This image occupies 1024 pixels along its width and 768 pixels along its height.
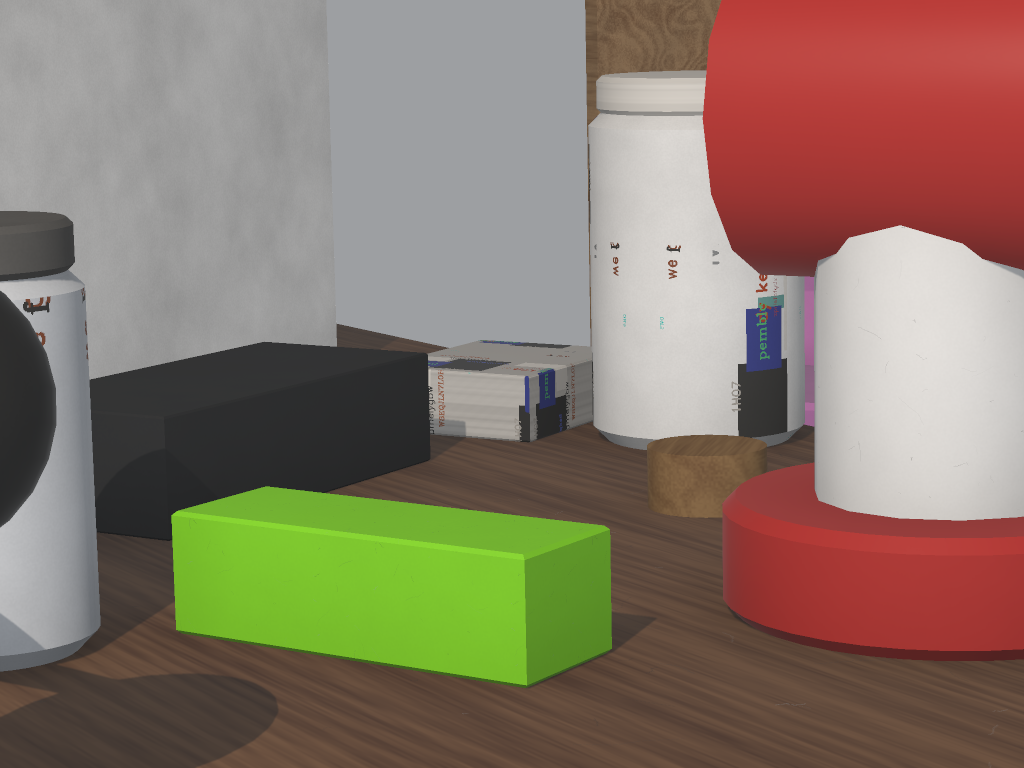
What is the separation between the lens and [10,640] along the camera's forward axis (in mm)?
729

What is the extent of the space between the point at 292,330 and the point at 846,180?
20.94 inches

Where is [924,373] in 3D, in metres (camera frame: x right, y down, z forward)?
(0.117, -0.003, 0.739)

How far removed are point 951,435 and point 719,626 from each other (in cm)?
9.0

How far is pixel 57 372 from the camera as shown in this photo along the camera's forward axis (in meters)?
0.729

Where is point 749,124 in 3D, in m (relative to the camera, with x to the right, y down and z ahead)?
(0.067, -0.074, 0.740)

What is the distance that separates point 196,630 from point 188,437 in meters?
0.149

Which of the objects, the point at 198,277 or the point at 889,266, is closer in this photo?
the point at 889,266

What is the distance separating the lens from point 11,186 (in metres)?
1.014

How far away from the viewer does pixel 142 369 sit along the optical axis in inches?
39.54

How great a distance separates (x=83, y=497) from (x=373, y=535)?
0.280 ft

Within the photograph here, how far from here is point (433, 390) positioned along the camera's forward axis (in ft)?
3.594

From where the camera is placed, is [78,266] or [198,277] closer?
[78,266]

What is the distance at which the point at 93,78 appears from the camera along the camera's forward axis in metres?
1.063

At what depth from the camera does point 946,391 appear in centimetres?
73.8

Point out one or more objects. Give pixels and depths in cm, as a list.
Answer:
- jar (679, 282): 103.0 cm
- cylinder (700, 472): 92.0 cm

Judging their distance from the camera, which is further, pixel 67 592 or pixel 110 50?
pixel 110 50

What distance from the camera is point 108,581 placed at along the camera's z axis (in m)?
0.843
